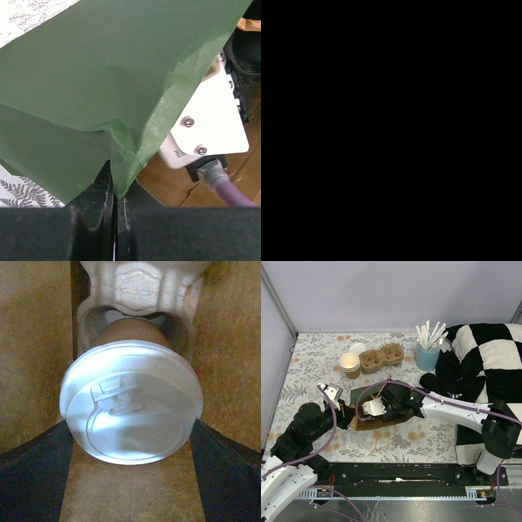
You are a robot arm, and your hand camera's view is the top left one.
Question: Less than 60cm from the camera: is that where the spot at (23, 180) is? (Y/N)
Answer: Y.

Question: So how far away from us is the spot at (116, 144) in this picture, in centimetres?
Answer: Seen from the camera, the spot at (116, 144) lies at a depth of 10.8cm.

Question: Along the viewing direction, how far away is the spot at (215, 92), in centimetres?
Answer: Measured from the camera, the spot at (215, 92) is 13.7cm away.

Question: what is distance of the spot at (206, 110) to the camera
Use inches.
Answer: The spot at (206, 110) is at a depth of 5.5in.

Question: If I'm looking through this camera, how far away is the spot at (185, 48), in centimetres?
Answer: The depth of the spot at (185, 48) is 11.8cm.

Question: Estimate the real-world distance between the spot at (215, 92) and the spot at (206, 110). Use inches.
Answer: Measured in 3D, the distance from the spot at (215, 92) to the spot at (206, 110) is 0.4in.

